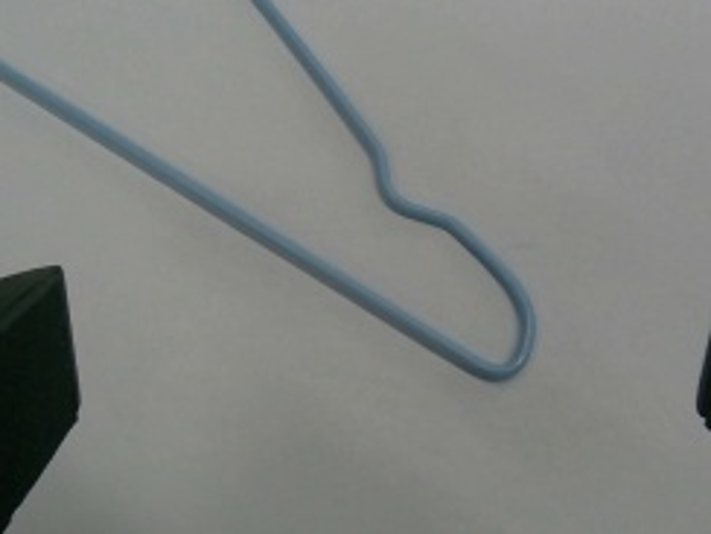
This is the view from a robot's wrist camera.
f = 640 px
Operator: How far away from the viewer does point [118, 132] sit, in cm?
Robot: 23.3 cm
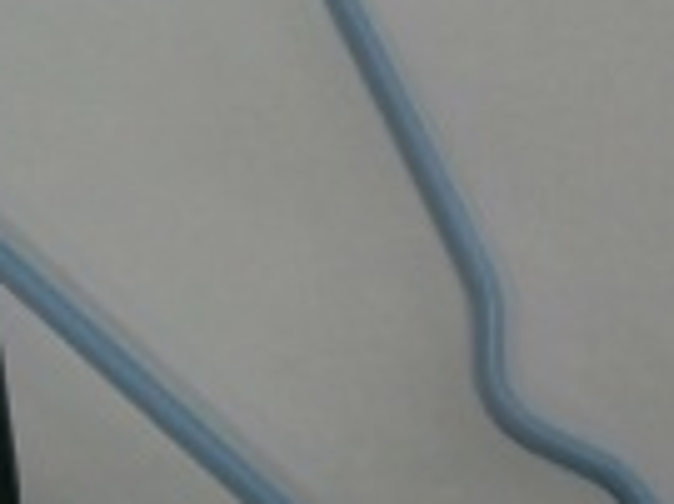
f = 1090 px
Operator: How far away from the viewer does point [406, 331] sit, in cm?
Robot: 18.3 cm
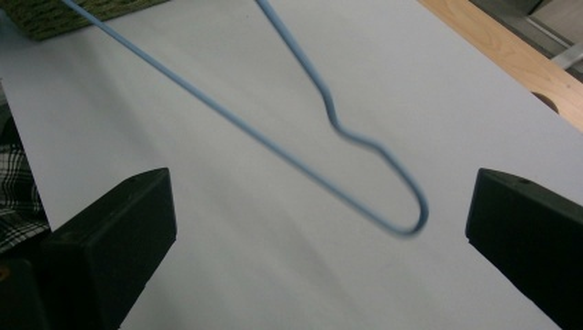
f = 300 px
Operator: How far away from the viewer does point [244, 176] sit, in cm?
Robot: 28.7 cm
